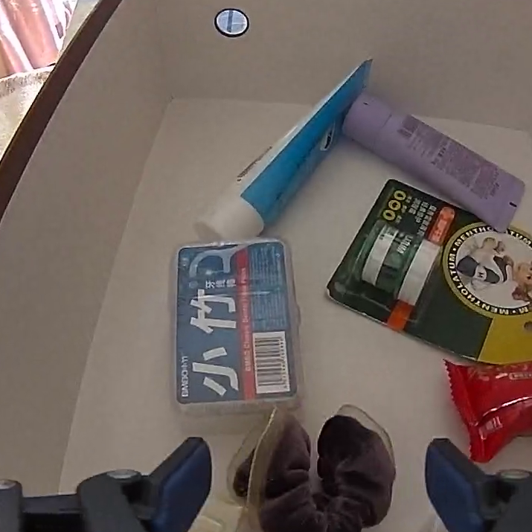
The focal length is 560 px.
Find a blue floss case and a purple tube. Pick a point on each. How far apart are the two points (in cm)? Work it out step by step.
Blue floss case: at (239, 324), depth ≈ 23.1 cm
Purple tube: at (436, 149), depth ≈ 29.8 cm
Difference across the image ≈ 13.9 cm
Depth difference = 29.8 - 23.1 = 6.7 cm
Distance = sqrt(difference across the image^2 + depth difference^2) = sqrt(13.9^2 + 6.7^2) = 15.4 cm
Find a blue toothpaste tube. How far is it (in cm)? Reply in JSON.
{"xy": [302, 146], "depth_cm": 28.1}
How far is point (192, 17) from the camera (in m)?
0.28
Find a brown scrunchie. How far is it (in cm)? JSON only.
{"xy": [324, 503], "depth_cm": 20.2}
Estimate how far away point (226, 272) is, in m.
0.24
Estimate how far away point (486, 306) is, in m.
0.27
